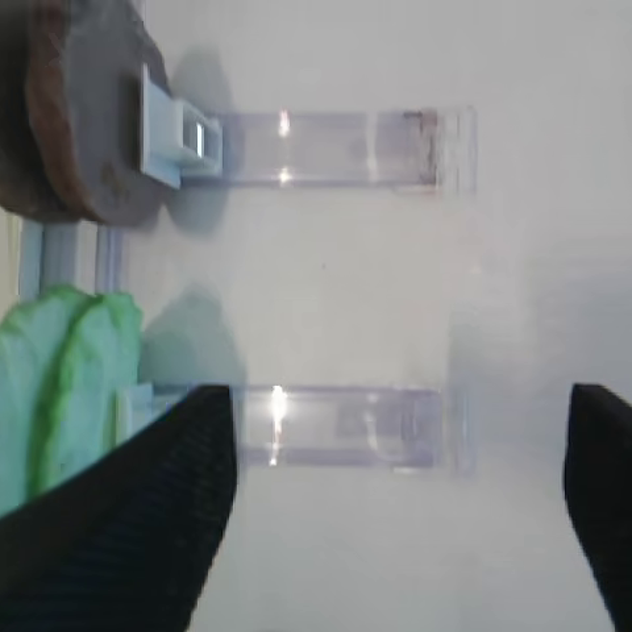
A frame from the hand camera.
Tell the distance of the fingers tips to the lettuce @ 49,382. -> Approximately 14.3 centimeters.
